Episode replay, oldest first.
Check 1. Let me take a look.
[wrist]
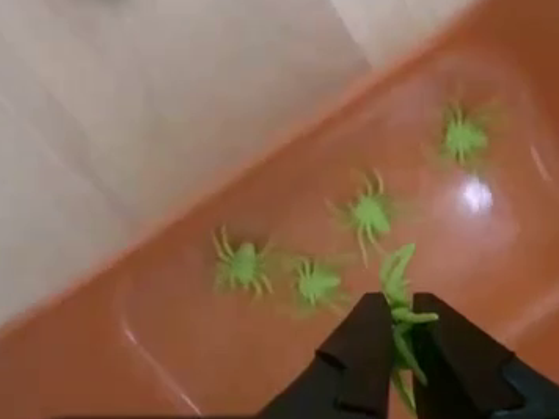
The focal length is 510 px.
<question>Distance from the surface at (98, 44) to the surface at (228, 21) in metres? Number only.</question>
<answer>0.044</answer>
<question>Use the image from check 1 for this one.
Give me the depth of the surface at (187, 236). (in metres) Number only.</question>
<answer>0.193</answer>
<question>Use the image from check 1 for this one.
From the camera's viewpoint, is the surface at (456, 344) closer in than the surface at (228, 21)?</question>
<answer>Yep.</answer>
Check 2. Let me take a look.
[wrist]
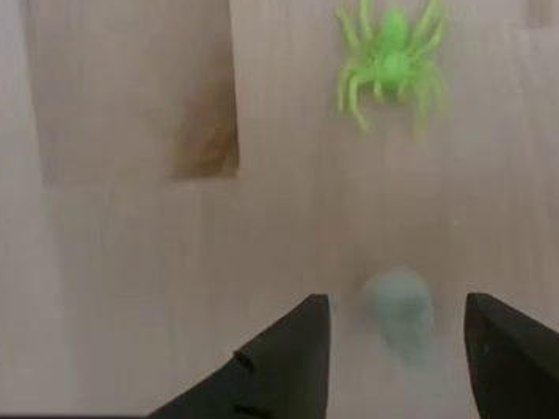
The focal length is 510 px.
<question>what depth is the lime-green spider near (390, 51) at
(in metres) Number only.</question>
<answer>0.117</answer>
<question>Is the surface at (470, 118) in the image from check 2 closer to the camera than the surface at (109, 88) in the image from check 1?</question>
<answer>Yep.</answer>
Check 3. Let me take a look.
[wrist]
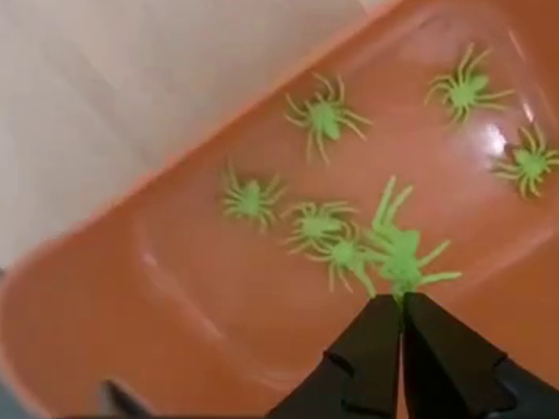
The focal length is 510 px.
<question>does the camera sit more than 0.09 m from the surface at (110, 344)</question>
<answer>Yep.</answer>
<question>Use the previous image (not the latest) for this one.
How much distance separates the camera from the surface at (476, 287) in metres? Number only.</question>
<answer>0.124</answer>
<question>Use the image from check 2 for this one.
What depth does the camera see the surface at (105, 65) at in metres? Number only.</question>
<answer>0.126</answer>
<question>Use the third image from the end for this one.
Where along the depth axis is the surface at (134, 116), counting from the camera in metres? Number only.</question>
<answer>0.187</answer>
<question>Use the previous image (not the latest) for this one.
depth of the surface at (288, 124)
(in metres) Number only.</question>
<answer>0.123</answer>
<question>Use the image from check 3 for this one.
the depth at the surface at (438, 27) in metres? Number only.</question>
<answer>0.189</answer>
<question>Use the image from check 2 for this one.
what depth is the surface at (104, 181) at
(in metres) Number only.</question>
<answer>0.130</answer>
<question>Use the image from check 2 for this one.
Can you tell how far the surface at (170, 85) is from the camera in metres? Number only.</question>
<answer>0.125</answer>
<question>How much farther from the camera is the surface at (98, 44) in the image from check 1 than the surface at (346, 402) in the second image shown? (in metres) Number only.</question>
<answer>0.047</answer>
